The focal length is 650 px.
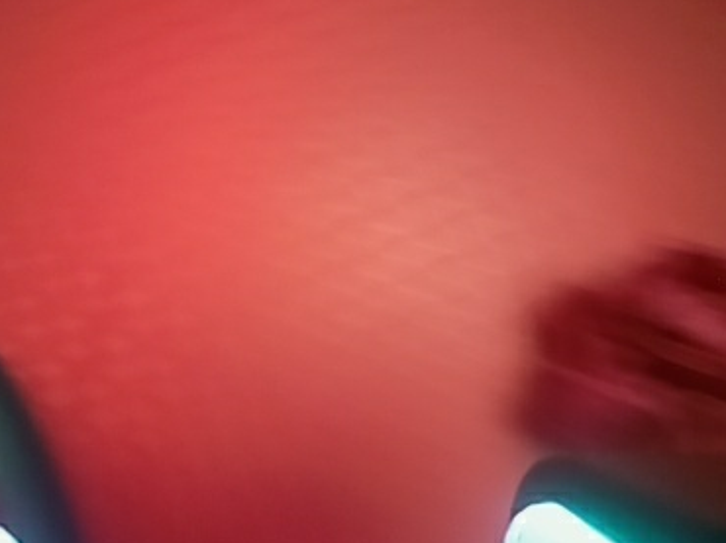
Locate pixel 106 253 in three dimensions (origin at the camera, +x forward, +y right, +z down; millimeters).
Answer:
(157, -64, -5)

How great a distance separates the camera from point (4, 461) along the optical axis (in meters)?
0.134

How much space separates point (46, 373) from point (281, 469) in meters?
0.063

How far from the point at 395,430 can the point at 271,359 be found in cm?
3.5

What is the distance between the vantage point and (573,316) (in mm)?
174

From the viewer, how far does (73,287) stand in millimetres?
154

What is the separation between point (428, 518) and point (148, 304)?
0.088m

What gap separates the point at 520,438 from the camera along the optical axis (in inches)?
6.64

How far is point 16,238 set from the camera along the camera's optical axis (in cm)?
15.3

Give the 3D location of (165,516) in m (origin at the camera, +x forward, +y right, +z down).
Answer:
(0.151, -0.047, 0.060)

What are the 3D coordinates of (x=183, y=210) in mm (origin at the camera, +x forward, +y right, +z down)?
(162, -45, -16)

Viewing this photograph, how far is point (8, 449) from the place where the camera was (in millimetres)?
135

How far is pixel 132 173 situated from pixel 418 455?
0.102 m

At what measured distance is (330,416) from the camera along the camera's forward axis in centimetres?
16.2

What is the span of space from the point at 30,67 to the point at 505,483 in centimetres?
16.3

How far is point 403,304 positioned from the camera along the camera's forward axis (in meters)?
0.169

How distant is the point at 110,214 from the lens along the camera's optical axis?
158mm
